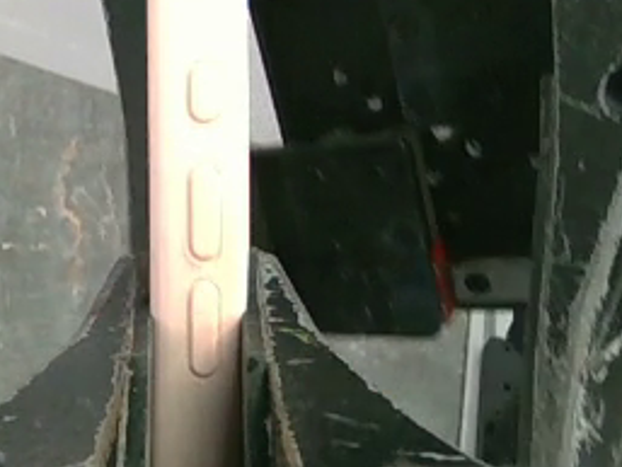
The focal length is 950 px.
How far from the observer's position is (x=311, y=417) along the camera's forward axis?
0.088 meters

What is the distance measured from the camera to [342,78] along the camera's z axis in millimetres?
218

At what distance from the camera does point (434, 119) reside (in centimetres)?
20.3

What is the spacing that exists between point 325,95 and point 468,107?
0.121 feet

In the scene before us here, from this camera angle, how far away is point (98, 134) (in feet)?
2.530

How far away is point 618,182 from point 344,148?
2.85 inches

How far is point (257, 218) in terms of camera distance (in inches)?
8.98

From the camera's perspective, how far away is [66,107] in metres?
0.787

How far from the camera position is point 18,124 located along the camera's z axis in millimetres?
749

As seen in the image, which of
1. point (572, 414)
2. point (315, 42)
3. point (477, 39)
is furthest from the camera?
point (315, 42)

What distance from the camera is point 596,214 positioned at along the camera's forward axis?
15.5 centimetres

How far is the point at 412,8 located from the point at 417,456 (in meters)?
0.132

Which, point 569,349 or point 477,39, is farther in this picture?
point 477,39

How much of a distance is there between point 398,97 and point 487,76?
0.024 metres

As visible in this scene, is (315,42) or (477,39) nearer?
(477,39)

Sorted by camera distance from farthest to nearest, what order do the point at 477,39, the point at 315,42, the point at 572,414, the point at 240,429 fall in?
the point at 315,42
the point at 477,39
the point at 572,414
the point at 240,429

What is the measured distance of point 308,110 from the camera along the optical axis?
8.78 inches

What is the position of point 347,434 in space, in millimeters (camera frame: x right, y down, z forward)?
(3, 17, 84)

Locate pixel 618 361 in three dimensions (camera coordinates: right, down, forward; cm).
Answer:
(5.1, 2.1, 16.8)

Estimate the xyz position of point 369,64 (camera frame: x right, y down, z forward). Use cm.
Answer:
(1.3, -3.8, 21.4)

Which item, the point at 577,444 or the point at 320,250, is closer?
the point at 577,444

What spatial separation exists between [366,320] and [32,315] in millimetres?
414

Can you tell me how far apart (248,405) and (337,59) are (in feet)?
0.395
